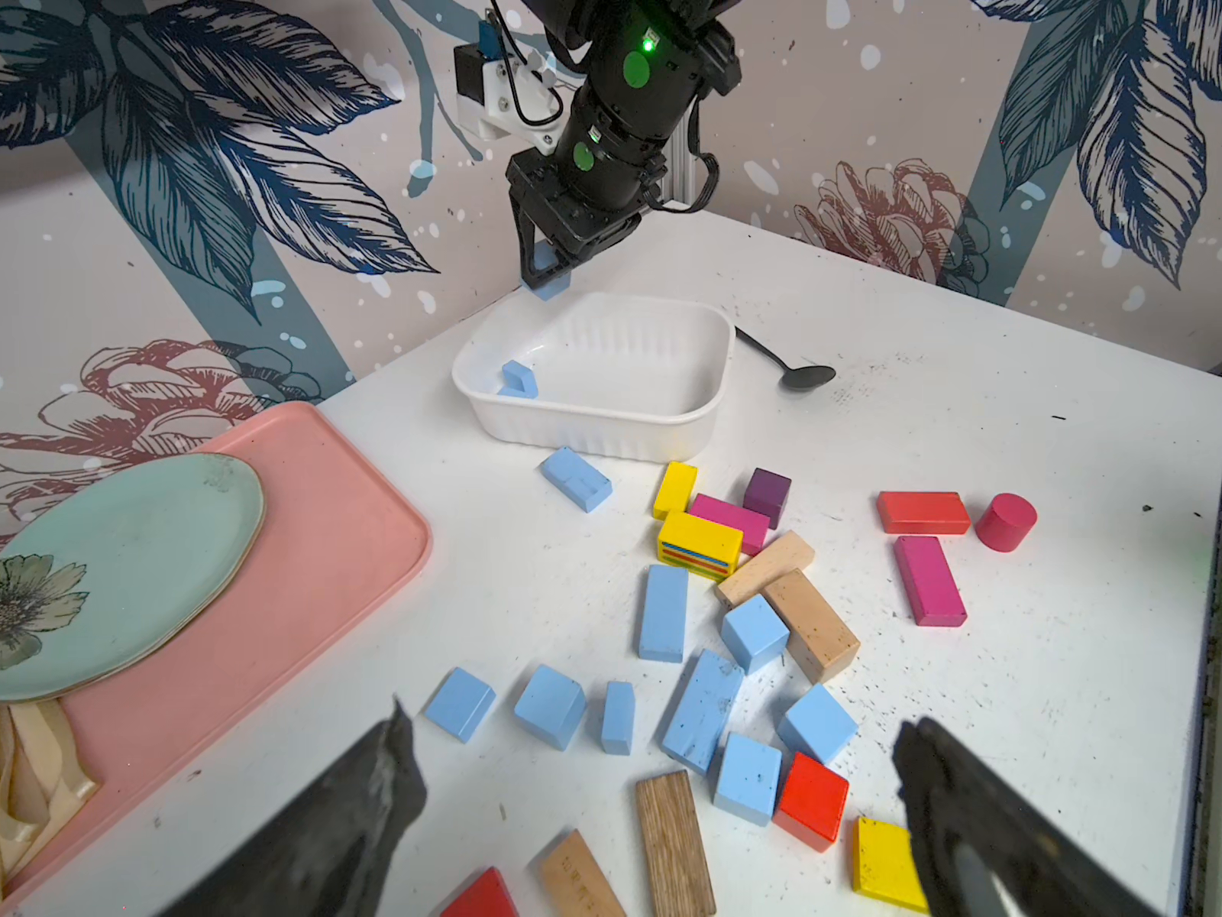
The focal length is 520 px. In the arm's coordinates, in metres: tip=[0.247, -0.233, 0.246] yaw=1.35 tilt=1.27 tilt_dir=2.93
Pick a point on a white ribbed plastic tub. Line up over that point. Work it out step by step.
White ribbed plastic tub: pixel (596, 433)
Going straight down, the gripper lands at: (674, 914)
Offset right in the image ≈ -0.055 m
Offset up in the image ≈ 0.291 m
Image right, in the arm's axes = (cos(yaw), sin(yaw)) = (cos(1.35), sin(1.35)) = (0.219, 0.976)
Image up, in the arm's axes = (-sin(yaw), cos(yaw)) = (-0.976, 0.219)
Move = offset right × image right + offset up × image up = -0.055 × (0.219, 0.976) + 0.291 × (-0.976, 0.219) = (-0.296, 0.010) m
New position = tip + move = (0.247, -0.233) + (-0.296, 0.010) = (-0.049, -0.223) m
Distance to move = √((-0.296)² + 0.010²) = 0.296 m
Already lined up (within 0.02 m)? 0.296 ≥ 0.02, so no
